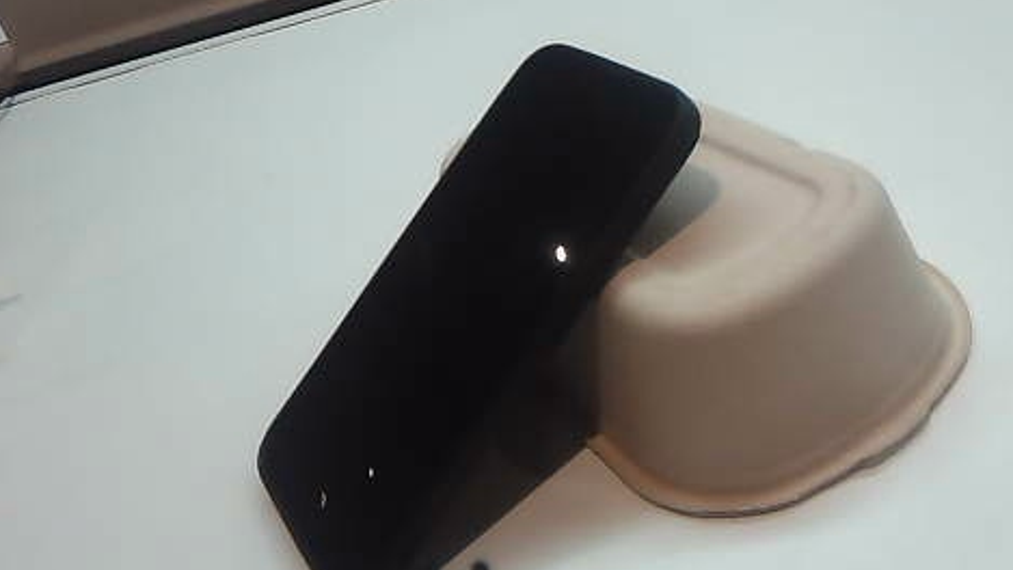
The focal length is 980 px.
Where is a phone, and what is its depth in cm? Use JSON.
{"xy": [484, 311], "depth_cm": 25.9}
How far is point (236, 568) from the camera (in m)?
0.286
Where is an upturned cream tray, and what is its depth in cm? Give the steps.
Position in the image: (798, 311)
Opposite edges: (689, 514), (867, 171)
Size in the image = √((867 - 689)² + (514 - 171)²) = 386 px
Actual size ≈ 10.0 cm
Distance = focal length × actual size / size in the image = 980 × 10.0 / 386 = 25.4 cm
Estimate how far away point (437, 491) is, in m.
0.239
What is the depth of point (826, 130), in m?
0.374
